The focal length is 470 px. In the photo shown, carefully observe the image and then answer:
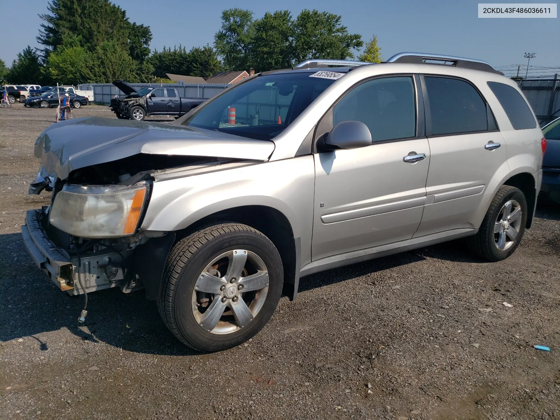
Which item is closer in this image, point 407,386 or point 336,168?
point 407,386

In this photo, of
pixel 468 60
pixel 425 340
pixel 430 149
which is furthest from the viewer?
pixel 468 60

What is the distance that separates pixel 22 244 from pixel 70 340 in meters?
2.06

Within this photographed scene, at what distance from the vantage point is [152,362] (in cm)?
286

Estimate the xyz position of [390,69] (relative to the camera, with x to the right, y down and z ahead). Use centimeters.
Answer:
(87, -111, 369)

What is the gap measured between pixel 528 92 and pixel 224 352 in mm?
15670

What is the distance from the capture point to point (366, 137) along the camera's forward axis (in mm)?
3119

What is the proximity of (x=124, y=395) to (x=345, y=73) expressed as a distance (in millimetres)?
2593

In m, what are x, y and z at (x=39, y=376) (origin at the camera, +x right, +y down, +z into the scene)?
(-1.37, 0.95, 2.67)

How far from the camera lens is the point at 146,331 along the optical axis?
3225 mm

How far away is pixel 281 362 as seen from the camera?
2904mm

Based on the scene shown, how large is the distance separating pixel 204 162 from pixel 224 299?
0.85 meters

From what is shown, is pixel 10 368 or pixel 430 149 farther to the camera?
pixel 430 149

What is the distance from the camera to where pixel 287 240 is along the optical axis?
10.4 ft

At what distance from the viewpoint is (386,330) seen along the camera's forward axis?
3340mm

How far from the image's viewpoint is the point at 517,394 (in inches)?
104

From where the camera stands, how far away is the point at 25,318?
3.32 meters

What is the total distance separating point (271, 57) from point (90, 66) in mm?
28708

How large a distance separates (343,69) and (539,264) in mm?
2992

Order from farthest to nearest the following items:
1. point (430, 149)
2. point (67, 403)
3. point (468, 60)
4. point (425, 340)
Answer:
point (468, 60)
point (430, 149)
point (425, 340)
point (67, 403)

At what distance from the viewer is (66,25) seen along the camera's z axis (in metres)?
78.5

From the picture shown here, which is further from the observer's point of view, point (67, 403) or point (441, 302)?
point (441, 302)

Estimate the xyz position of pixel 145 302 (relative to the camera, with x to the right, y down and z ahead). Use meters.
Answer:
(-1.05, 0.72, 3.65)
